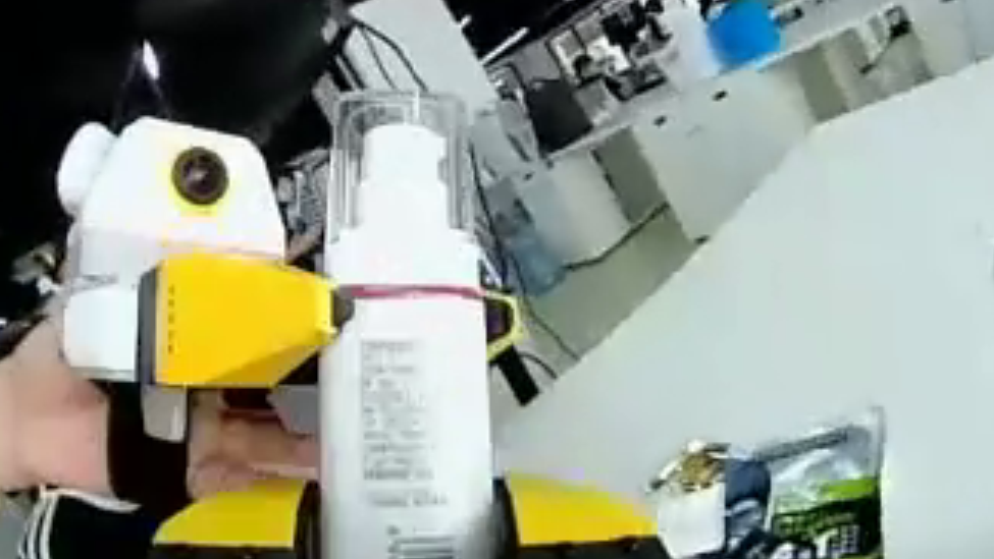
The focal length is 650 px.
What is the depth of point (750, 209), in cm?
86.1
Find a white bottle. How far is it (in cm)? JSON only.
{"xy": [402, 374], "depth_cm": 10.8}
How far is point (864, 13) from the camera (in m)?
1.918
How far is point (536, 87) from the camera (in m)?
3.783
